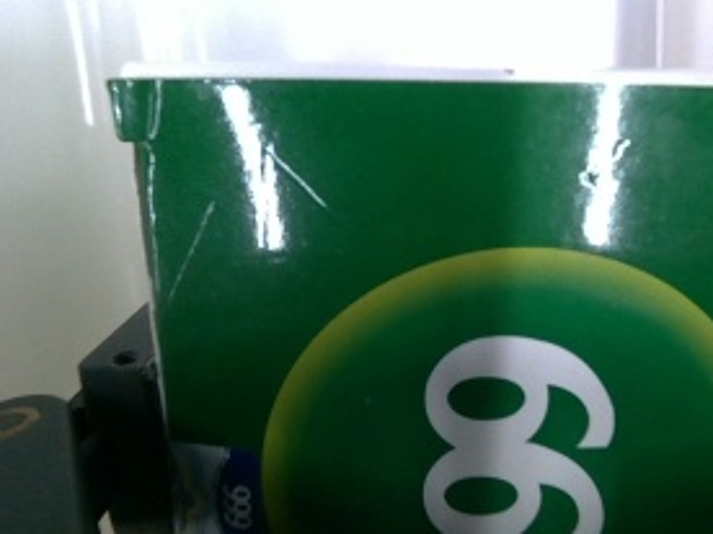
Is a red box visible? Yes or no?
no
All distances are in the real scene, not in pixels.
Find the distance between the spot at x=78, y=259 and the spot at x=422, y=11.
5.0 inches
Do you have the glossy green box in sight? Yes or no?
yes
